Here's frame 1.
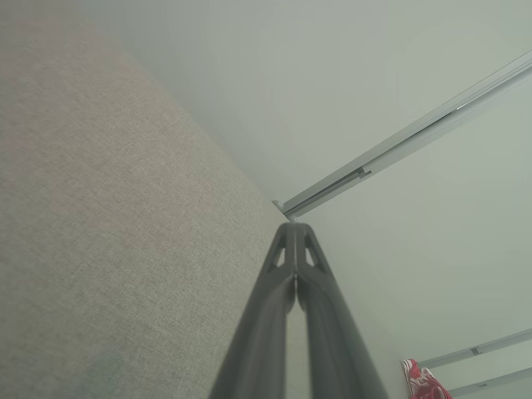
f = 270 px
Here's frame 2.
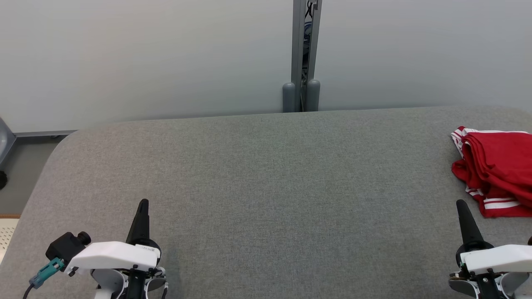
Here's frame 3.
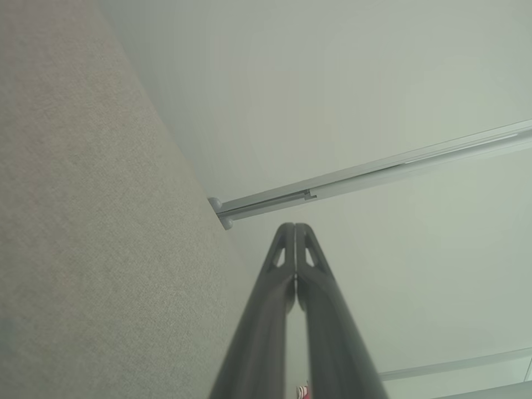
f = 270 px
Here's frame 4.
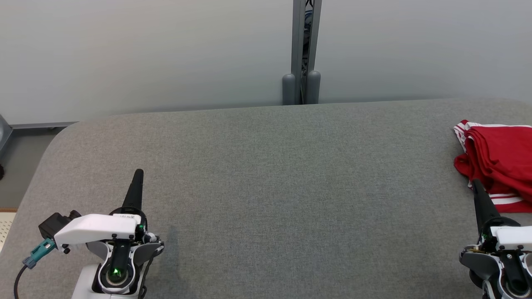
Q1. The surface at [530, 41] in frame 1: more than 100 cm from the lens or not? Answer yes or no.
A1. No

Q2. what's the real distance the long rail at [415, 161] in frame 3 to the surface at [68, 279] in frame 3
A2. Just about 71.5 cm.

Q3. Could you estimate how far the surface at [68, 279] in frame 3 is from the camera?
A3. Its depth is about 17.8 cm.

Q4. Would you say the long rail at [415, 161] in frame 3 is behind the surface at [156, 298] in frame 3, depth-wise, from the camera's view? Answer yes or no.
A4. Yes

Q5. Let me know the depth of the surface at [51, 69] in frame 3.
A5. That's 21.7 cm.

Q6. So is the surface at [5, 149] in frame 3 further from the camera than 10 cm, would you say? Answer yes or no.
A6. Yes

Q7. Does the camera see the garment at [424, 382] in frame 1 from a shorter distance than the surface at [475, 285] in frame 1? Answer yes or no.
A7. Yes

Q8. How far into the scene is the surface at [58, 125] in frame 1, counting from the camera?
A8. I'd say 21.4 cm.

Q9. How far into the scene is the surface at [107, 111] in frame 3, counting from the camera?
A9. 26.2 cm, roughly.

